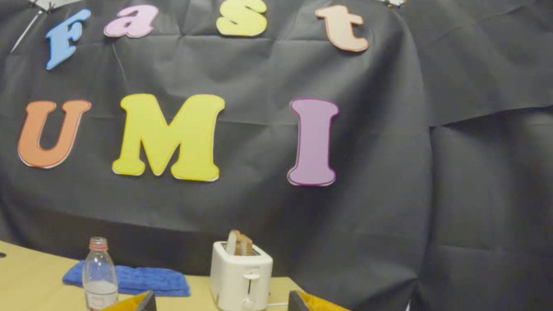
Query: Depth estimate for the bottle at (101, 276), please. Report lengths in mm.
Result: 305 millimetres
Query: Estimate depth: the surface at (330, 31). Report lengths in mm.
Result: 933 millimetres
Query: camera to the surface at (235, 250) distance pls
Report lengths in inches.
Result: 24.9 inches
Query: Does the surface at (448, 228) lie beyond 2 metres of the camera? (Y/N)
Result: N
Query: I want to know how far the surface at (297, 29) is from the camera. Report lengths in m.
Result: 0.960 metres
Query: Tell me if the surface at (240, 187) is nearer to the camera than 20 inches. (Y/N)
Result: N
